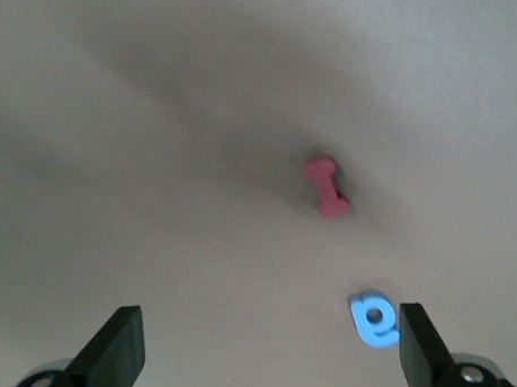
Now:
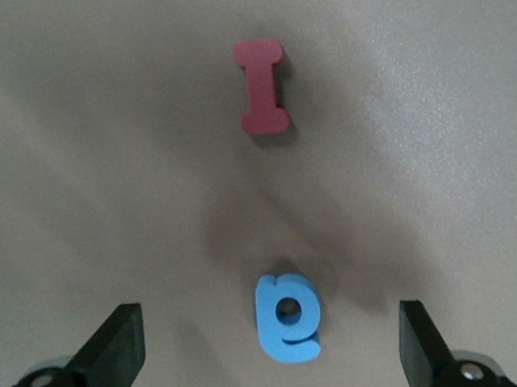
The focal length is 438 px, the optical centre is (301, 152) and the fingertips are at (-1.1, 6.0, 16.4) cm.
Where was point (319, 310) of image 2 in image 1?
[393, 312]
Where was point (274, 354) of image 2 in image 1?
[368, 342]
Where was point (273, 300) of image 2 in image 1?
[363, 311]
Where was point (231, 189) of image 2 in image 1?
[321, 248]
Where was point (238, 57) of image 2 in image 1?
[307, 177]
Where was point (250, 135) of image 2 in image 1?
[326, 218]
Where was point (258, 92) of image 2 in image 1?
[325, 194]
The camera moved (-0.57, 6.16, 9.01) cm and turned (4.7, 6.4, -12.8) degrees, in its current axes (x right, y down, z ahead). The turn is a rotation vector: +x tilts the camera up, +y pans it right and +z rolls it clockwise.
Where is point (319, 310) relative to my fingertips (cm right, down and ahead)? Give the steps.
Same point in image 1: (393, 312)
Lens distortion: small
Corrected for the turn = (393, 312) rotated by (-4.7, -6.4, 12.8) degrees = (303, 363)
Disparity in y = 363 - 310 = 53 px
Pixels from centre = 363 - 152 = 211 px
Depth = (focal length * move down - pixels from centre * move ahead) / disparity = (438 * 6.16 - 211 * 9.01) / 53 = (2698.08 - 1901.11) / 53 = 796.97 / 53 = 15.0 cm
Right of the camera = (x - centre x) * depth / focal length = (319 - 301) * 15.0 / 438 = 0.6 cm
Down from the camera = (y - centre y) * depth / focal length = (310 - 152) * 15.0 / 438 = 5.4 cm
From the fingertips = (right, down, depth) - fingertips = (0.6, 5.4, 15.0) - (-1.1, 6.0, 16.4) = (1.7, -0.6, -1.4) cm
Would the fingertips close on that exact spot? yes
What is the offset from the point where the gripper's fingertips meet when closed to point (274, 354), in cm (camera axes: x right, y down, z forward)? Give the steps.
Same point in image 1: (368, 342)
Lens distortion: small
Corrected for the turn = (368, 342) rotated by (-4.7, -6.4, 12.8) degrees = (271, 390)
Disparity in y = 390 - 354 = 36 px
Pixels from centre = 390 - 152 = 238 px
Depth = (focal length * move down - pixels from centre * move ahead) / disparity = (438 * 6.16 - 238 * 9.01) / 36 = (2698.08 - 2144.38) / 36 = 553.7 / 36 = 15.4 cm
Right of the camera = (x - centre x) * depth / focal length = (274 - 301) * 15.4 / 438 = -0.9 cm
Down from the camera = (y - centre y) * depth / focal length = (354 - 152) * 15.4 / 438 = 7.1 cm
From the fingertips = (right, down, depth) - fingertips = (-0.9, 7.1, 15.4) - (-1.1, 6.0, 16.4) = (0.2, 1.1, -1.0) cm
Would the fingertips close on that exact spot? maybe
